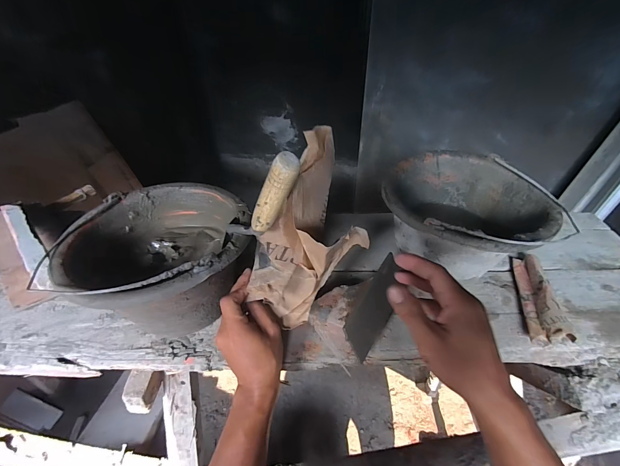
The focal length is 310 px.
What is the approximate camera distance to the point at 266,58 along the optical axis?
2.52 metres

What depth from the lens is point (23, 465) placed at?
0.54 m

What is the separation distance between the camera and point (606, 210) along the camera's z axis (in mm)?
1024

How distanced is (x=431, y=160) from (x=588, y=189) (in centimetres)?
89.9

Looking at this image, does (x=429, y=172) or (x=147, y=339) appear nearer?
(x=147, y=339)

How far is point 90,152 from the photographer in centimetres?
168.0

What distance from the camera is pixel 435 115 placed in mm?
1156

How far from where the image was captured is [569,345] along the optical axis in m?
0.47

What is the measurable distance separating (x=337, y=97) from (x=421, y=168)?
7.697ft

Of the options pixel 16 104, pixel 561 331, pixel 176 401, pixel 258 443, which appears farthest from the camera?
pixel 16 104

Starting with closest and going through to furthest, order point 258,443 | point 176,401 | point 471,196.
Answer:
1. point 258,443
2. point 176,401
3. point 471,196

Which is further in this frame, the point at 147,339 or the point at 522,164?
the point at 522,164

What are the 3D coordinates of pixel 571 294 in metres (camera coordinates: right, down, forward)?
(0.458, 0.108, 0.536)

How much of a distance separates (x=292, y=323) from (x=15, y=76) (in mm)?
1933

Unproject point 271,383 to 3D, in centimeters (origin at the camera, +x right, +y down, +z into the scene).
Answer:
(-4.9, 19.2, 38.8)

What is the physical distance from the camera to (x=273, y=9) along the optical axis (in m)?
2.28

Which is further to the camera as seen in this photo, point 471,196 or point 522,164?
point 522,164

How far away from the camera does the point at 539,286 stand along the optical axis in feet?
1.67

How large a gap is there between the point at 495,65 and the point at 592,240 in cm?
74.3

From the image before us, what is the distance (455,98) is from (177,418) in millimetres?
1267

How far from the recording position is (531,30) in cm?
101.3

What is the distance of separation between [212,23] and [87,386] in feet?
8.23

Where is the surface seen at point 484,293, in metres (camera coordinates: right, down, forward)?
(0.306, 0.107, 0.538)
